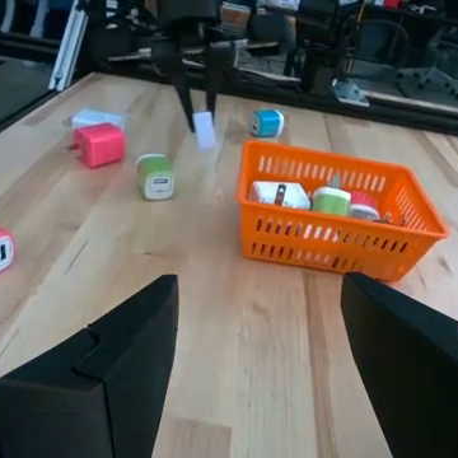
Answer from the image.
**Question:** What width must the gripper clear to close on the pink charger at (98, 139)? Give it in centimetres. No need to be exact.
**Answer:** The pink charger at (98, 139): about 4 cm.

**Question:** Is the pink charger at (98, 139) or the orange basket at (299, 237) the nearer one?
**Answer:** That's the orange basket.

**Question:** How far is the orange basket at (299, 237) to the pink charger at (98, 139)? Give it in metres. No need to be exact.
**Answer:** The distance is about 0.22 m.

